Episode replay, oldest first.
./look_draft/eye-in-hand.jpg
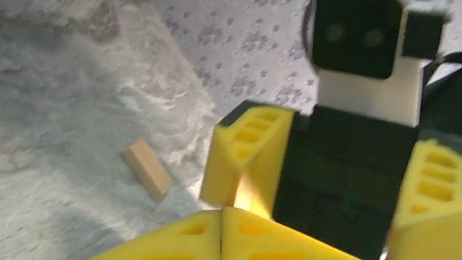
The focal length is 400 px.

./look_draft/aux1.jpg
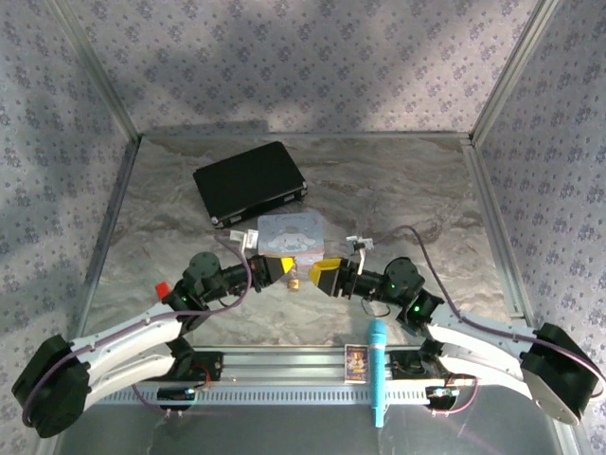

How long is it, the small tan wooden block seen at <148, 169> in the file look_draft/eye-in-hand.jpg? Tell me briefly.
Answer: close to 63 millimeters
